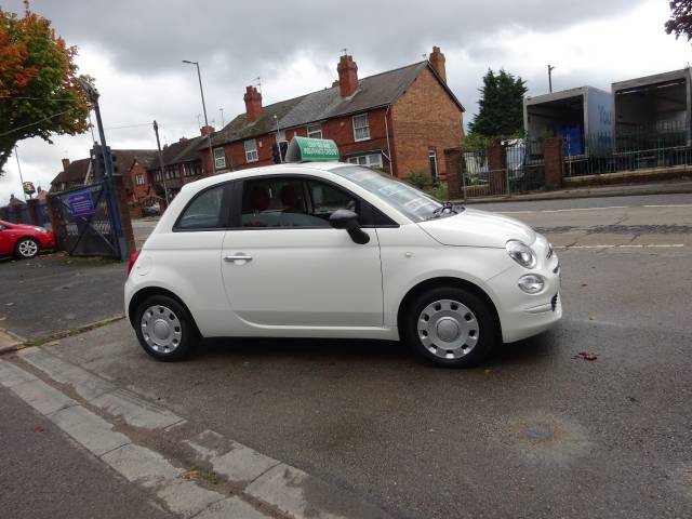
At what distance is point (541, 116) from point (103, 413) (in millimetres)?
21637

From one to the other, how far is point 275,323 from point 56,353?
114 inches

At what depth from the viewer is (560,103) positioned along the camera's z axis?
842 inches

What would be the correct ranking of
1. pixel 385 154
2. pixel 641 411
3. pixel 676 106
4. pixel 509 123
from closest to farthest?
pixel 641 411, pixel 676 106, pixel 385 154, pixel 509 123

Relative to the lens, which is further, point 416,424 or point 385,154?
point 385,154

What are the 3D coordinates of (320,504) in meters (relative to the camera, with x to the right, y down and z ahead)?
(-0.13, 1.22, 2.74)

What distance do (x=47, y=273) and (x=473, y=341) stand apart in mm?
11650

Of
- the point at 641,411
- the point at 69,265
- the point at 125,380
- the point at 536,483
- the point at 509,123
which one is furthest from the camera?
the point at 509,123

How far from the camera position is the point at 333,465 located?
311cm

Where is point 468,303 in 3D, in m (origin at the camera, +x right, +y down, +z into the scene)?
(0.89, 0.32, 3.98)

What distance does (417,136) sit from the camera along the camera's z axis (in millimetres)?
39688

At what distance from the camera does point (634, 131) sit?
20.7m

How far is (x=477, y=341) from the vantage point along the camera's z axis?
403 cm

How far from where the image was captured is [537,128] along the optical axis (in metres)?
22.1

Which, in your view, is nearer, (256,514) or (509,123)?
(256,514)

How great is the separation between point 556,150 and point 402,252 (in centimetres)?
1931

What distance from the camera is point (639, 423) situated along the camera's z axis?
10.3 ft

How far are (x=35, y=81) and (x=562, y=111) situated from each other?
21.1m

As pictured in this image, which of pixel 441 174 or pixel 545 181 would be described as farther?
pixel 441 174

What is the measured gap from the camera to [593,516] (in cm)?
244

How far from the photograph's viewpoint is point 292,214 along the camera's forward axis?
4547 mm

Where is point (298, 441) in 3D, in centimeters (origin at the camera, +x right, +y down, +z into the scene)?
(-29, 113, 342)

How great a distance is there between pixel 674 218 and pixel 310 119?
34.4 metres
